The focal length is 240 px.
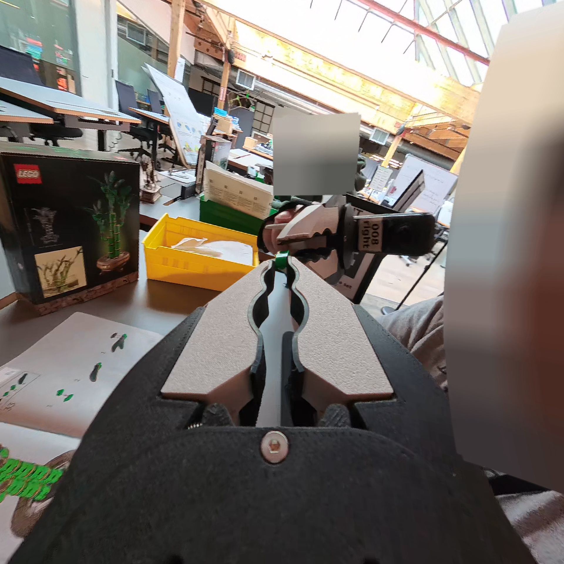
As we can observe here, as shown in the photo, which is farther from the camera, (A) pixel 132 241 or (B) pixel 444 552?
(A) pixel 132 241

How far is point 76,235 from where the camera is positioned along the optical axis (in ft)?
1.314

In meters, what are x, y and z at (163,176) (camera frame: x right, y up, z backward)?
(-0.642, 0.570, -1.284)

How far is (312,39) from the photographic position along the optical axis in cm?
464.5

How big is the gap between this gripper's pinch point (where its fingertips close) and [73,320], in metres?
0.470

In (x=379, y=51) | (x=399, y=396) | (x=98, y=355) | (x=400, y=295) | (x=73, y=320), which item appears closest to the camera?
(x=399, y=396)

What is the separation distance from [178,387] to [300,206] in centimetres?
19.3

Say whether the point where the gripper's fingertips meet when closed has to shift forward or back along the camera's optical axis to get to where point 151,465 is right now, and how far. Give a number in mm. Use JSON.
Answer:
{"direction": "back", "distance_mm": 105}

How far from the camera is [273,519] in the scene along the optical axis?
4.1 cm

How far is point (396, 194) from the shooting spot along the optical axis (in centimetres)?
304.9

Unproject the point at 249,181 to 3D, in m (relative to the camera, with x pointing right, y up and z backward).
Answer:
(-0.113, 0.347, -0.816)

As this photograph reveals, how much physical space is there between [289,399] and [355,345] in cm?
38.2

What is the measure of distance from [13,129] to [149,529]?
96.96 inches

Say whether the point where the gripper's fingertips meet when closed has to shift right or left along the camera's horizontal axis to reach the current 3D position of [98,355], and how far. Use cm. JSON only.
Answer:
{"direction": "left", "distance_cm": 29.9}

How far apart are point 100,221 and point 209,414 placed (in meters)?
0.500

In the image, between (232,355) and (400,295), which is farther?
(400,295)

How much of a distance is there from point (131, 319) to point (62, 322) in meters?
0.101

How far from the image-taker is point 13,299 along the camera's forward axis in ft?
1.385

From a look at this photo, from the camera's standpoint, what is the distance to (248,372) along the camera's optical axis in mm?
70

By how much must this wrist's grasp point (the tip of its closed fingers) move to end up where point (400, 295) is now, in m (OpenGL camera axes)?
(1.462, -0.179, -2.757)

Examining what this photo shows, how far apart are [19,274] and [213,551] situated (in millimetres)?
535

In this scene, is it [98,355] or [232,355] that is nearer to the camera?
[232,355]

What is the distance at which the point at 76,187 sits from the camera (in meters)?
0.370

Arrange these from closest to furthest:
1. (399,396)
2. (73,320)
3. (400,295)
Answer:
(399,396) < (73,320) < (400,295)

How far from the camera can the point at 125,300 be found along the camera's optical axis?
506 millimetres

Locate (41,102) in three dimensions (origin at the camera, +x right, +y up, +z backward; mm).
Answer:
(-1697, 1268, -1668)

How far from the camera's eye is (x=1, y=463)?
9.91 inches
